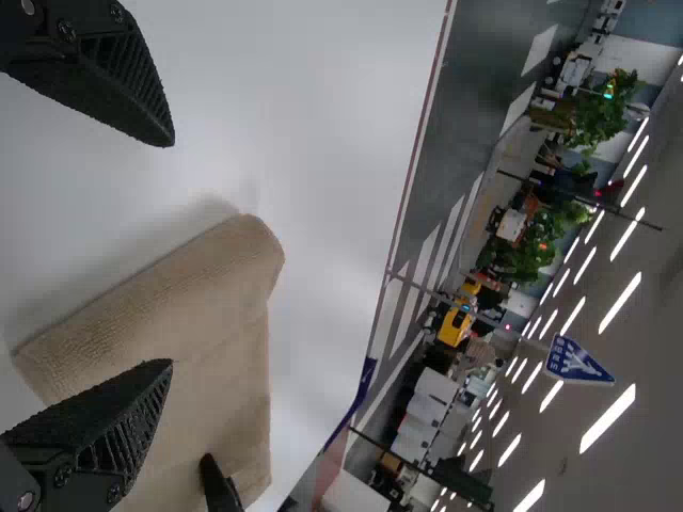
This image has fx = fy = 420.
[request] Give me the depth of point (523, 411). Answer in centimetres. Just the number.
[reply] 768.7
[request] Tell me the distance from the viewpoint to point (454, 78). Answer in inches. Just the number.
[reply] 132.3
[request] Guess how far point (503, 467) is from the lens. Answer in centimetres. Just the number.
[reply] 729.1
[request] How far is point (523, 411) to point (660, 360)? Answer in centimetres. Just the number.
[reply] 368.5
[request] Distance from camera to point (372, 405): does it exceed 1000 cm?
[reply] no
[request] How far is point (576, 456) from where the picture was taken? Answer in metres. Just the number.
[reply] 5.192
